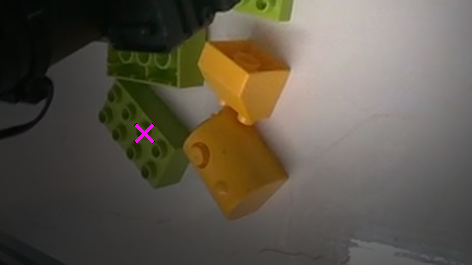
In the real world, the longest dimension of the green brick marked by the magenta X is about 6.8 centimetres.
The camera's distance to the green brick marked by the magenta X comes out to 35.3 centimetres.
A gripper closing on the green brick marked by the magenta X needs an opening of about 3.8 centimetres.
